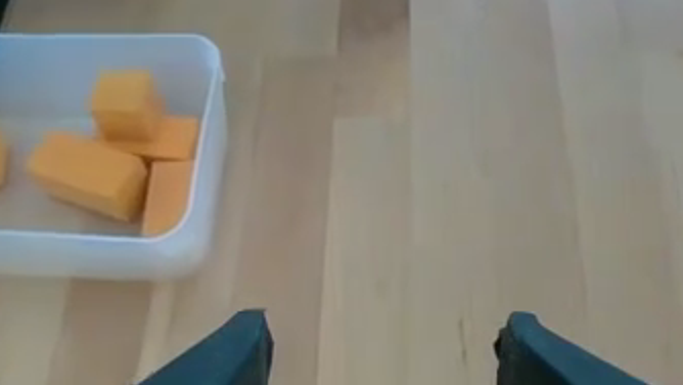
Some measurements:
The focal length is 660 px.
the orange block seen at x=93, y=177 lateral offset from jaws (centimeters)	left 14.3
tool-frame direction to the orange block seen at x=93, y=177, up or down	down
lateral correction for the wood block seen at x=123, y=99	left
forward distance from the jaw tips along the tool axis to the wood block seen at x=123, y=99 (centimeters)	28.5
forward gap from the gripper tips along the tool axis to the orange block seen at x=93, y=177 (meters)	0.270
